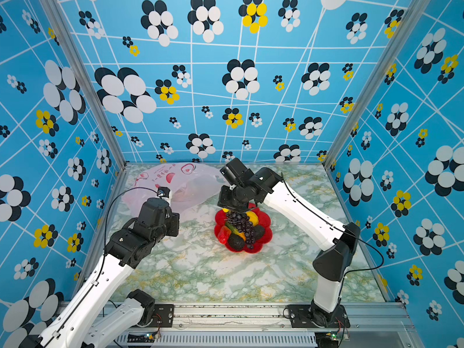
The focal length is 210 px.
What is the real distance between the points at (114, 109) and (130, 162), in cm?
35.1
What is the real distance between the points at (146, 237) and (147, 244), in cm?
2.4
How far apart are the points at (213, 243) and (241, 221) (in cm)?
16.0
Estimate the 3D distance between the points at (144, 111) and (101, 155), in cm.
31.0
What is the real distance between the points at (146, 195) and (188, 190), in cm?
23.7
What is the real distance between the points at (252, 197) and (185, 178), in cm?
47.6
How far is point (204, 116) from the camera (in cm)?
104.6
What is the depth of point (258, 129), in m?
1.096
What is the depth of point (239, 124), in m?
1.090
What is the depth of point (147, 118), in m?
1.052
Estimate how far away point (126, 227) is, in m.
0.531
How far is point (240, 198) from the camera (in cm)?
62.7
